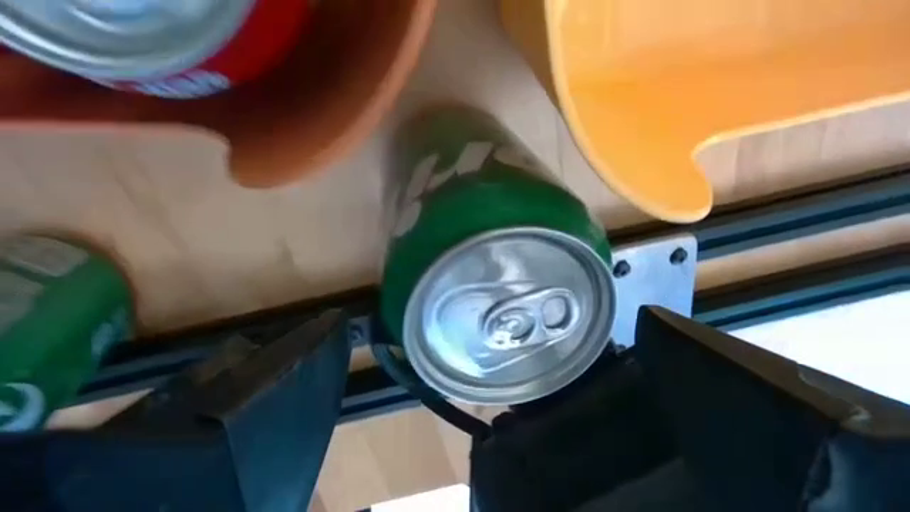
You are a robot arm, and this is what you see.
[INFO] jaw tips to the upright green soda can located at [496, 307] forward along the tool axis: 0.9cm
